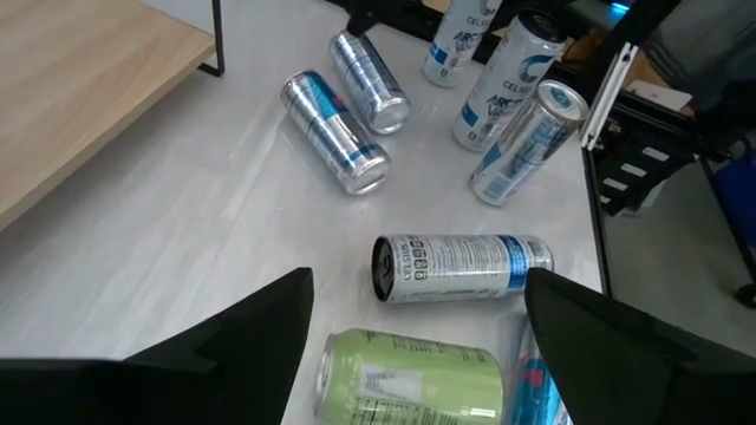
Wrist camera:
### Which direction, right or left from the camera's perspective, does the silver-blue can located at (x=358, y=159) travel if someone pushes it directly away from the blue-tabbed can located at (x=536, y=407)?
Left

### Would a right-to-left scan of this photo reach the blue-tabbed can located at (x=536, y=407) before the silver-blue can located at (x=358, y=159)?
Yes

